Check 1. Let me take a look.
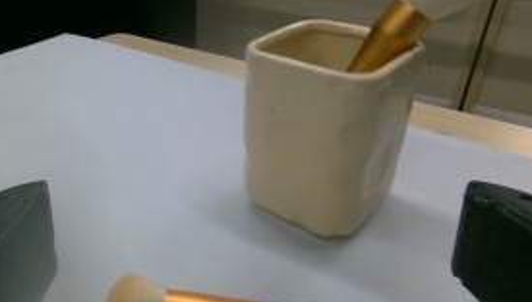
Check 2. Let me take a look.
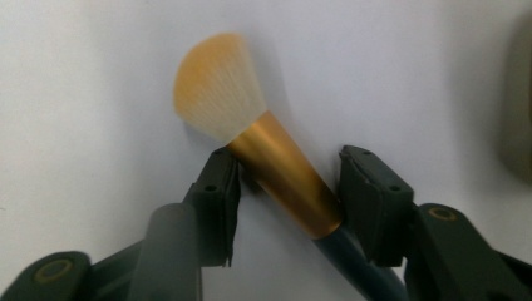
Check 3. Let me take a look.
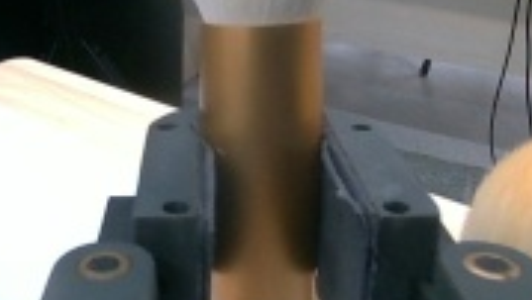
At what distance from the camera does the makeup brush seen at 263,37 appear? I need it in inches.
Maybe 3.2 inches.
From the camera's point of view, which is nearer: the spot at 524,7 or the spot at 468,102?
I'd say the spot at 524,7.
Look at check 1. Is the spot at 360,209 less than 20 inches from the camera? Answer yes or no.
Yes.
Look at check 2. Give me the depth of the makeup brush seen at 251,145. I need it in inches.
Roughly 3.2 inches from the viewpoint.
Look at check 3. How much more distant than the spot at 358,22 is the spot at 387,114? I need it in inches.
Just about 9.1 inches.
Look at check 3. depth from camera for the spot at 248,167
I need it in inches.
Roughly 3.6 inches from the viewpoint.
